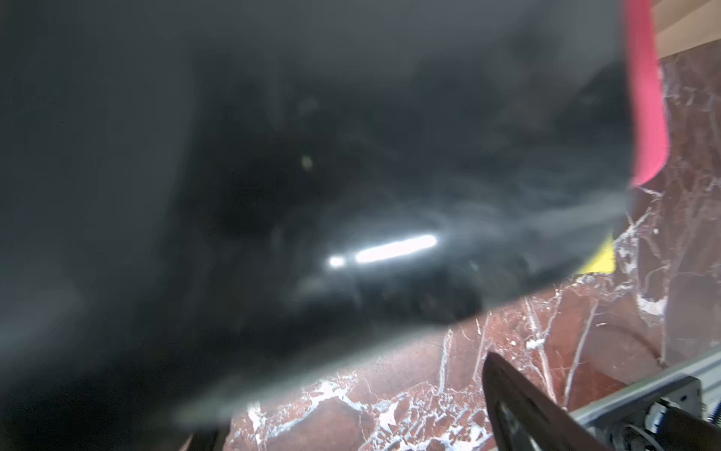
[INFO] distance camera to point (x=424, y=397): 23.8 centimetres
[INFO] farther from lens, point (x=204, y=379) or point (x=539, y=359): point (x=539, y=359)
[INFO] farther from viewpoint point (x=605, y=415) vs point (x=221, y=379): point (x=605, y=415)
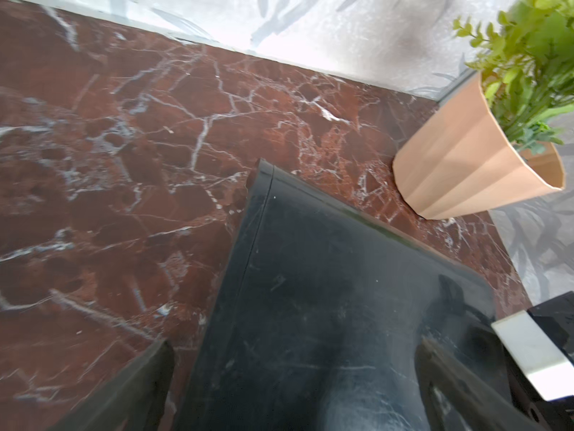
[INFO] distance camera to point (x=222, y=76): 37.8 centimetres
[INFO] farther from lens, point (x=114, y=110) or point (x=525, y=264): point (x=525, y=264)
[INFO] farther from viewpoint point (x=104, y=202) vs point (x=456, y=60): point (x=456, y=60)
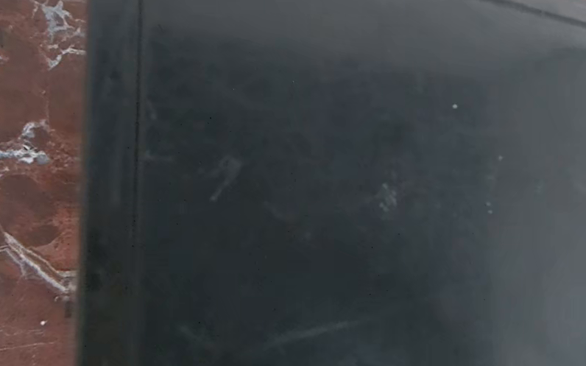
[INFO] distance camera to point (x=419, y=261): 10.3 centimetres
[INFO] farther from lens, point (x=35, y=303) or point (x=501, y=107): point (x=35, y=303)
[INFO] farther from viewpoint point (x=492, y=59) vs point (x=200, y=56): point (x=492, y=59)
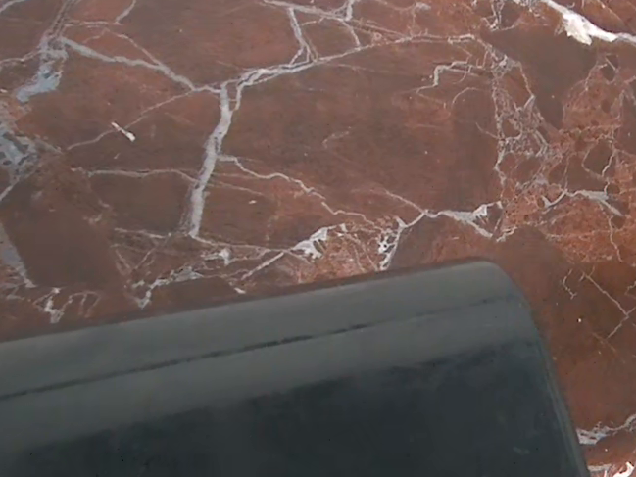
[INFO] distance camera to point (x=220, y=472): 11.6 centimetres
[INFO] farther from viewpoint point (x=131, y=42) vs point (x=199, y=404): point (x=131, y=42)
